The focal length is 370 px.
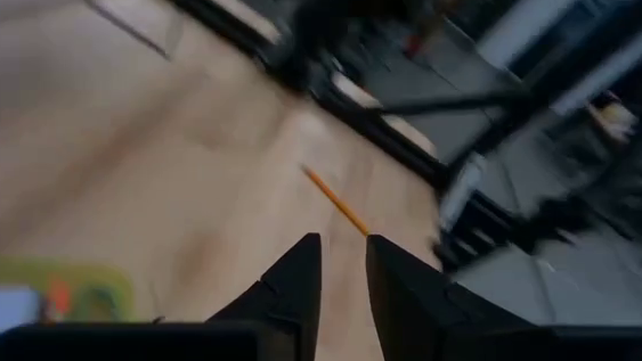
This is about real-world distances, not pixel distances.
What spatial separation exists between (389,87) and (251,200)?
135.16 inches

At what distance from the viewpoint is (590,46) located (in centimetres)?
58.3

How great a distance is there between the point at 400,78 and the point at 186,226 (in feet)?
12.989

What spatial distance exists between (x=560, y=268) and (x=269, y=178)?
10.800 ft

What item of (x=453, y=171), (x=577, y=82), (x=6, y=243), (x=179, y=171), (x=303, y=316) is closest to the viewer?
(x=303, y=316)

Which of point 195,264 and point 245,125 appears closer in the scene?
point 195,264

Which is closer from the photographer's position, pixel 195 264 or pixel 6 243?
pixel 6 243

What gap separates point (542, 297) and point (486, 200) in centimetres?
218.6

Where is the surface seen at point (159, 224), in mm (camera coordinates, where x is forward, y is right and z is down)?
(371, -165, 45)

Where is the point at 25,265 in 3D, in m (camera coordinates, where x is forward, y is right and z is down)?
(0.285, -0.235, 0.068)

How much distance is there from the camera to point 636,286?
3.603 meters

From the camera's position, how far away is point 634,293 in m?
3.485

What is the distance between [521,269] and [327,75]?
2.515m

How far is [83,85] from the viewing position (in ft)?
1.413

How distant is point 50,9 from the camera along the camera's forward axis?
48.0cm

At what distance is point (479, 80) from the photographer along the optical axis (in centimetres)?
515.8

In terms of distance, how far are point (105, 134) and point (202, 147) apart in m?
0.111

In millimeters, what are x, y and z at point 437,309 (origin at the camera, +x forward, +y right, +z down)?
(63, 20, 22)

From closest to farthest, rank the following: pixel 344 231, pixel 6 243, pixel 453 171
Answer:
1. pixel 6 243
2. pixel 344 231
3. pixel 453 171

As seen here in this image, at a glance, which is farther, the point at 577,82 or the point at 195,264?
the point at 577,82

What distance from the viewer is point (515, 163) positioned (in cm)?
407.2

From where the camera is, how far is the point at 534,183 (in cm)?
397.2

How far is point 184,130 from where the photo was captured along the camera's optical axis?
1.563 ft
